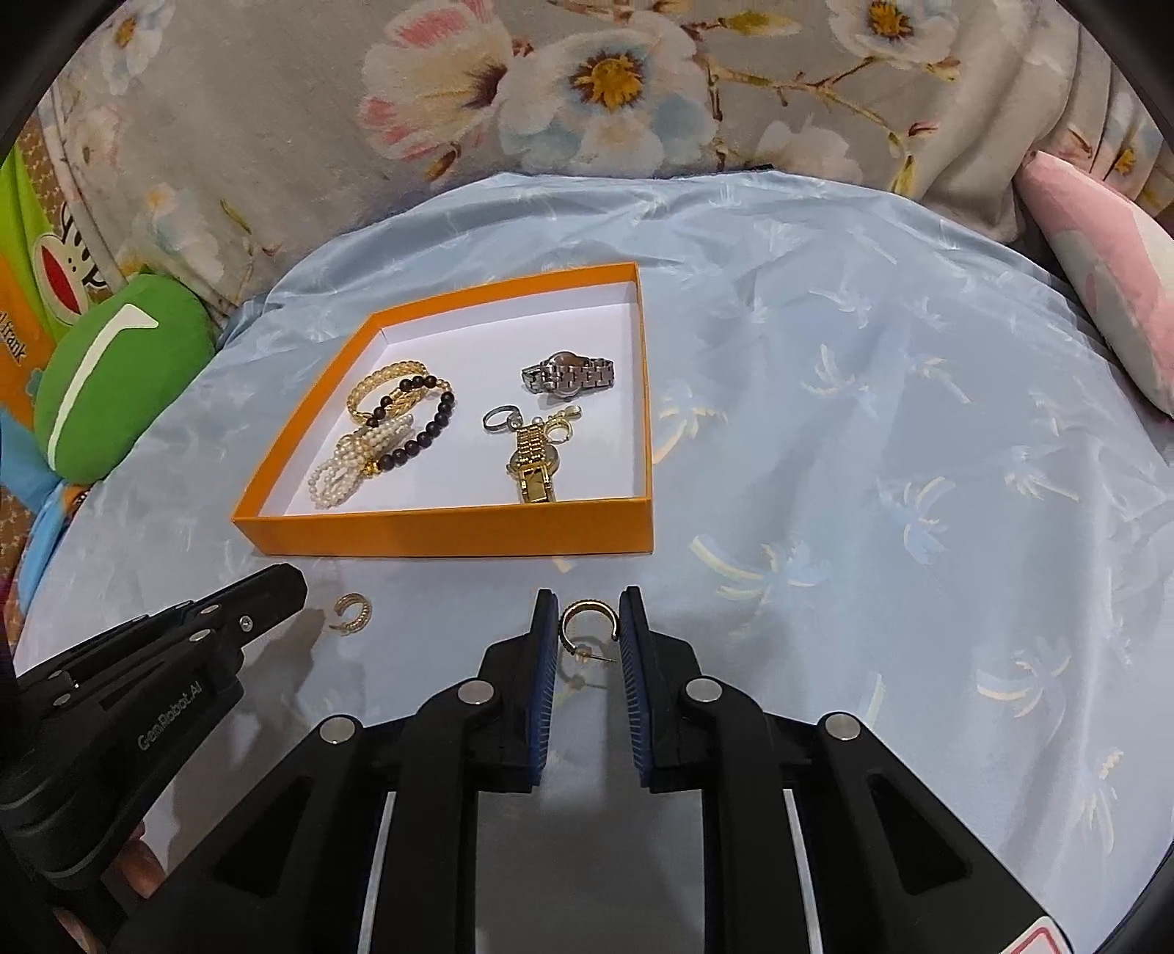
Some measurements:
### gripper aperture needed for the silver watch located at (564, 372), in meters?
0.025 m

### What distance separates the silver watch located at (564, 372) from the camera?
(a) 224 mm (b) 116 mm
a

